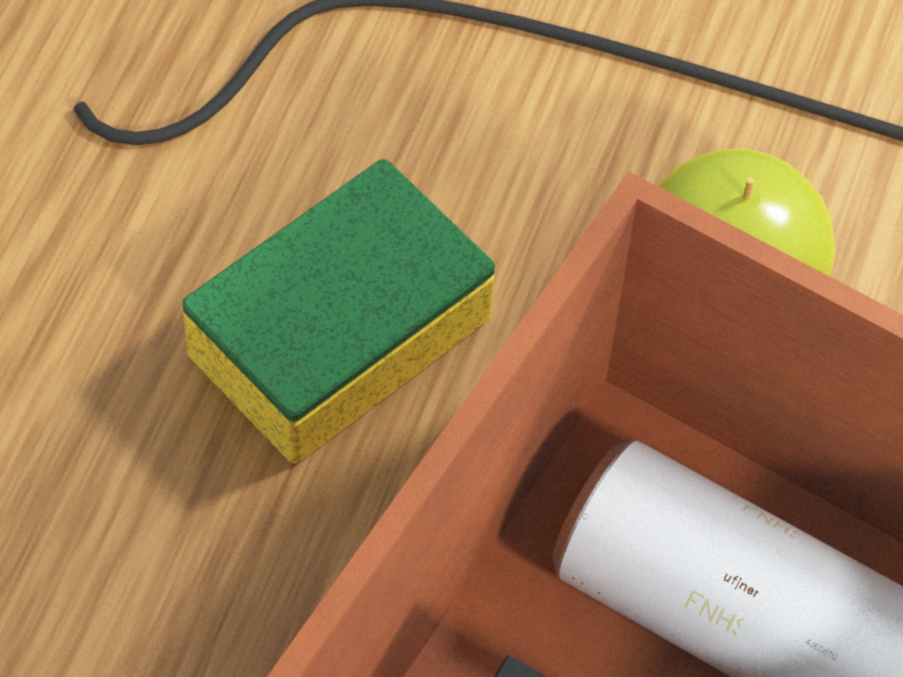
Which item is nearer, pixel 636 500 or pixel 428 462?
pixel 428 462

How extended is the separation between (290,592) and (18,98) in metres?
0.23

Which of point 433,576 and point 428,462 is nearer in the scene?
point 428,462

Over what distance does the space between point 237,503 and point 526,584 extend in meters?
0.10

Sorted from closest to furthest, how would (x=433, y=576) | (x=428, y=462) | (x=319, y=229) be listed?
(x=428, y=462)
(x=433, y=576)
(x=319, y=229)

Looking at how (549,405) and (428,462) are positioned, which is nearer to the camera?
(428,462)

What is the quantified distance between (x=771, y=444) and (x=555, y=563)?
9.2 centimetres

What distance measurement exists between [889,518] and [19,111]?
35.5 centimetres

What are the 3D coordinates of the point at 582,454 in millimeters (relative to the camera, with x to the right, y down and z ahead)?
(46, 41, 927)

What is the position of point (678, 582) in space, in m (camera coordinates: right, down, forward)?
(0.073, 0.078, 0.853)

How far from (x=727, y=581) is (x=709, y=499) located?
0.03m

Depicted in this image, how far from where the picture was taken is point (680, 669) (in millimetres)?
887

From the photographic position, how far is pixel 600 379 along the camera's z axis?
3.060ft

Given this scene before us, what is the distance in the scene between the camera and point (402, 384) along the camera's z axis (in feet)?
3.08

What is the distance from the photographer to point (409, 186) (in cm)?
94.1

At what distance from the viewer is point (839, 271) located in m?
0.97

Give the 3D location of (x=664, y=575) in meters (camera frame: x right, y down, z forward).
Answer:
(0.069, 0.076, 0.854)

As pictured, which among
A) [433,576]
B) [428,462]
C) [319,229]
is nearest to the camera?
[428,462]

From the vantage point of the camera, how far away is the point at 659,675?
0.89 metres

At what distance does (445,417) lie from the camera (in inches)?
36.86

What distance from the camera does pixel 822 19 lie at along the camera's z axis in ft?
3.38

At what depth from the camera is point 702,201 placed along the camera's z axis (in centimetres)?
91.1

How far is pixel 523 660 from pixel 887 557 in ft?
0.43
